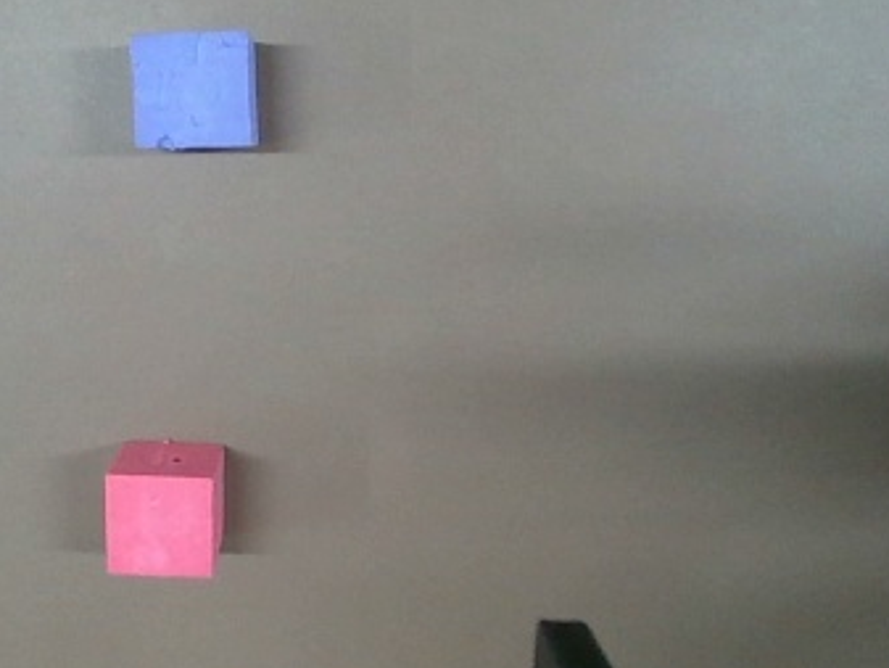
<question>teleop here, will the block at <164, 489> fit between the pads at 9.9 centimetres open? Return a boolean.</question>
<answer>true</answer>
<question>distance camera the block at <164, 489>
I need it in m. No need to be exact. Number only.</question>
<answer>0.56</answer>
